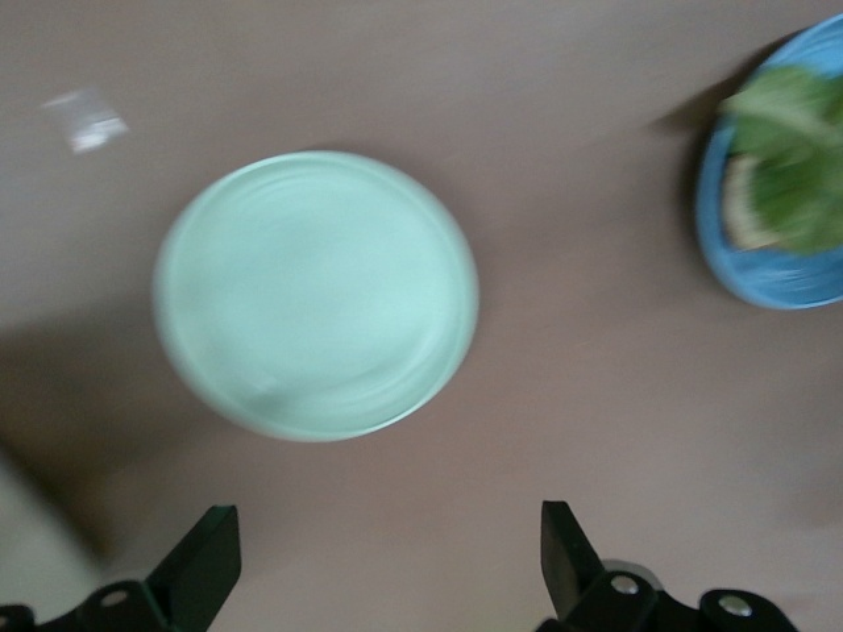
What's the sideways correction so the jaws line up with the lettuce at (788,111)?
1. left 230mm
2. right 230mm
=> 2. right 230mm
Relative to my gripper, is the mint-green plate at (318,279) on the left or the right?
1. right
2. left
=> 2. left
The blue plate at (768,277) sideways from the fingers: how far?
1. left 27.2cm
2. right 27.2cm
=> 2. right 27.2cm
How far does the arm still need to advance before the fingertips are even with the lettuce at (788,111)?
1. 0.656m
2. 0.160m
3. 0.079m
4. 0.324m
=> 2. 0.160m
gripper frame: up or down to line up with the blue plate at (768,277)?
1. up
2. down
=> 1. up
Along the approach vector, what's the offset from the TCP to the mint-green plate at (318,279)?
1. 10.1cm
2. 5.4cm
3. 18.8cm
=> 3. 18.8cm
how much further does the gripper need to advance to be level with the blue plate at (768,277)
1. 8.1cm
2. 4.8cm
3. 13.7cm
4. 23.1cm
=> 4. 23.1cm
